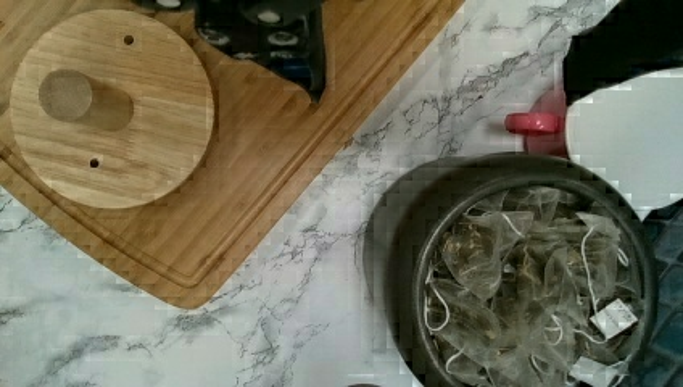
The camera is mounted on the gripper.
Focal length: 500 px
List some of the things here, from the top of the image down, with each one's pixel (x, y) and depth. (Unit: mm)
1. round wooden lid: [110, 108]; 317 mm
2. red mug: [543, 128]; 343 mm
3. white round lid: [630, 134]; 335 mm
4. wooden cutting board: [269, 142]; 383 mm
5. tea bag: [540, 200]; 271 mm
6. tea bag: [492, 203]; 270 mm
7. tea bag: [603, 224]; 271 mm
8. tea bag: [474, 253]; 268 mm
9. tea bag: [601, 255]; 273 mm
10. tea bag: [529, 276]; 266 mm
11. tea bag: [559, 289]; 269 mm
12. tea bag: [506, 295]; 266 mm
13. tea bag: [469, 315]; 267 mm
14. tea bag: [450, 336]; 268 mm
15. tea bag: [556, 349]; 269 mm
16. tea bag: [595, 350]; 272 mm

